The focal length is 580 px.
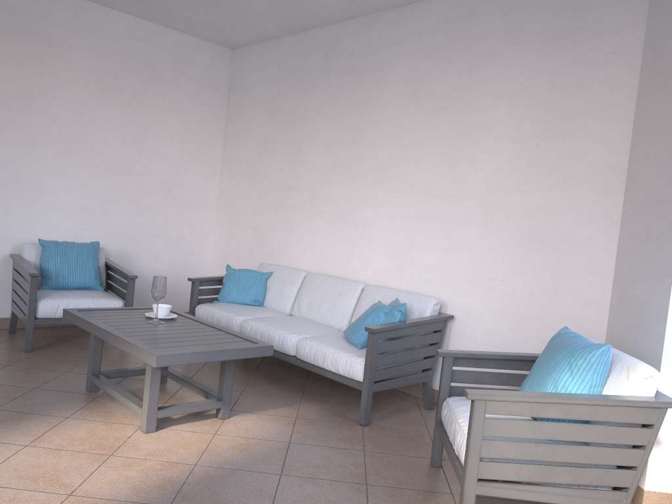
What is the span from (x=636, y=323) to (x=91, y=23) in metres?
4.91

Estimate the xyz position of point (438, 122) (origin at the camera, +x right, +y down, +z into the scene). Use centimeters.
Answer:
(74, -93, 418)

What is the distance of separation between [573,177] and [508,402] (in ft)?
5.76

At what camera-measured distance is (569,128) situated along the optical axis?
3.48 m

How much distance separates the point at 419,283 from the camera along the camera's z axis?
4244 millimetres

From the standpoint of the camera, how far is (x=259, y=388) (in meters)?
4.03

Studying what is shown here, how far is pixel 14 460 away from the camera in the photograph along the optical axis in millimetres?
2570

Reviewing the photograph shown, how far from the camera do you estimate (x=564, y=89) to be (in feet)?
11.5

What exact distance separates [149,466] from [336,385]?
1.85 metres

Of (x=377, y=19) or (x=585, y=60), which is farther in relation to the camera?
(x=377, y=19)

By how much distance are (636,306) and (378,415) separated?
1651 millimetres

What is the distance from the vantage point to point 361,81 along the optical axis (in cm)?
476

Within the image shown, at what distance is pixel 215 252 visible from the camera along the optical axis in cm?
622

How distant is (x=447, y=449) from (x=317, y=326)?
1841 mm

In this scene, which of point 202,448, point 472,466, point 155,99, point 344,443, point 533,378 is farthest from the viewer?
point 155,99

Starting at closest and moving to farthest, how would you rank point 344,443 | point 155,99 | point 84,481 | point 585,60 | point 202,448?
point 84,481
point 202,448
point 344,443
point 585,60
point 155,99

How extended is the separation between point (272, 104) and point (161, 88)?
1.09 meters

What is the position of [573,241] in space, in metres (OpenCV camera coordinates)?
(1.40, -0.06, 3.43)

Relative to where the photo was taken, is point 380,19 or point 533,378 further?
point 380,19

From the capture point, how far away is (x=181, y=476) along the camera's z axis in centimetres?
259

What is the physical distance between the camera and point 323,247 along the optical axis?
500cm

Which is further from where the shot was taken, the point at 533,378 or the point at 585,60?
the point at 585,60

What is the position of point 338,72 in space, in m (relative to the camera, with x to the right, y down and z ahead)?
(0.02, -1.53, 4.96)
